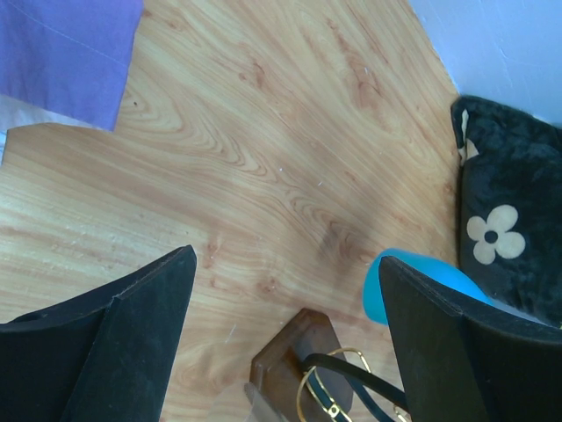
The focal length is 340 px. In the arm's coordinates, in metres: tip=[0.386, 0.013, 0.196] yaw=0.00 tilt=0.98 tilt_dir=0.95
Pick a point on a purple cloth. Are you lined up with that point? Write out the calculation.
Purple cloth: pixel (65, 48)
Where the gripper would land if lowered vertically: (145, 211)
Gap right in the picture ≈ -0.057 m
Gap up in the picture ≈ 0.109 m
Picture right, in the arm's axes = (cos(yaw), sin(yaw)) = (cos(0.00), sin(0.00)) = (1.000, 0.000)
Picture up, in the arm's axes = (-sin(yaw), cos(yaw)) = (0.000, 1.000)
Move = gap right * picture right + gap up * picture up = -0.057 * (1.000, 0.000) + 0.109 * (0.000, 1.000) = (-0.057, 0.109) m
New position = tip + move = (0.386, 0.013) + (-0.057, 0.109) = (0.329, 0.122) m
Length of the move = sqrt((-0.057)^2 + 0.109^2) = 0.123 m
Lined up (within 0.02 m)? 0.123 >= 0.02, so no
